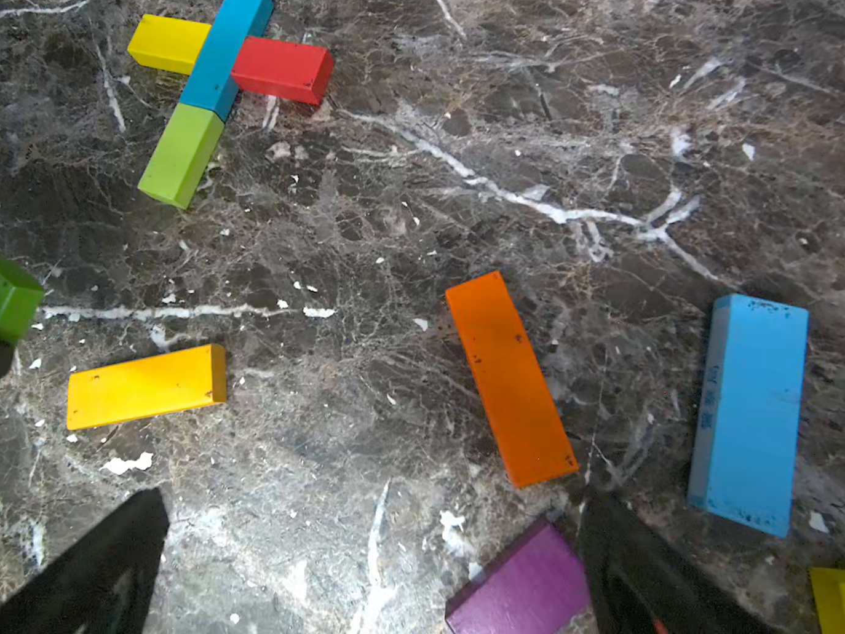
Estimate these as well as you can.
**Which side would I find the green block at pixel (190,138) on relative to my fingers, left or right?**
left

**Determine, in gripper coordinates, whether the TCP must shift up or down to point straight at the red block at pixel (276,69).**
up

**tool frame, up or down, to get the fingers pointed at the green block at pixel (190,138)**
up

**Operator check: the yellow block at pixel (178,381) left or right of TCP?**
left

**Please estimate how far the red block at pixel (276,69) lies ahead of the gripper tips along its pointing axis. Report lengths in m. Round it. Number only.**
0.23

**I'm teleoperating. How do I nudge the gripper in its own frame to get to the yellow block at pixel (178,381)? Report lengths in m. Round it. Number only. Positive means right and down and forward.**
(-0.10, 0.06, 0.11)

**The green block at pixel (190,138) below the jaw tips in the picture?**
No.

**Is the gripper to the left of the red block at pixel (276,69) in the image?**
No.

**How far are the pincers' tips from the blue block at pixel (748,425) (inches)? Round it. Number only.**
7

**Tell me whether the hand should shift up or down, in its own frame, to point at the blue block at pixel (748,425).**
down

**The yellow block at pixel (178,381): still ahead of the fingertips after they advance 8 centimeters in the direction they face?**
Yes.

